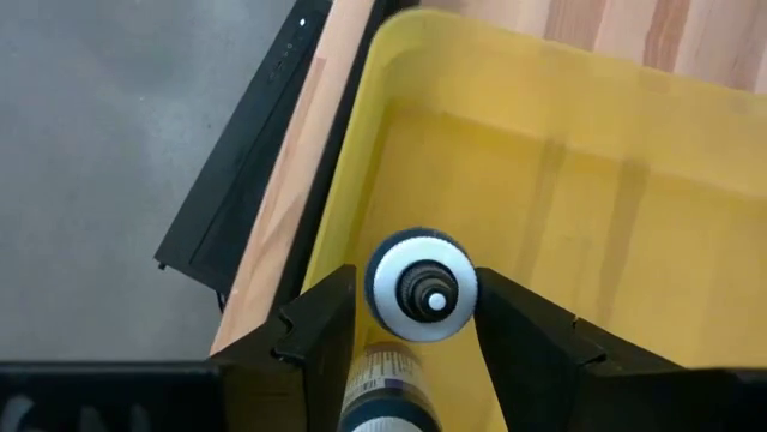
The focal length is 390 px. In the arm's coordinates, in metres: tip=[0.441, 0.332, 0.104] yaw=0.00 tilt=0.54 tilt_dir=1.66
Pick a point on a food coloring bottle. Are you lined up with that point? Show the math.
Food coloring bottle: pixel (418, 288)
Going straight down, the gripper lands at: (422, 287)
Offset right in the picture ~ -0.002 m
Offset up in the picture ~ 0.000 m
Picture right, in the arm's axes = (cos(yaw), sin(yaw)) = (cos(0.00), sin(0.00)) = (1.000, 0.000)
Picture up, in the arm's axes = (-sin(yaw), cos(yaw)) = (0.000, 1.000)
Move = offset right * picture right + offset up * picture up = -0.002 * (1.000, 0.000) + 0.000 * (0.000, 1.000) = (-0.002, 0.000) m
New position = tip + move = (0.441, 0.332) + (-0.002, 0.000) = (0.439, 0.332) m
Distance to move = sqrt((-0.002)**2 + 0.000**2) = 0.002 m
Lined up (within 0.02 m)? 0.002 < 0.02, so yes
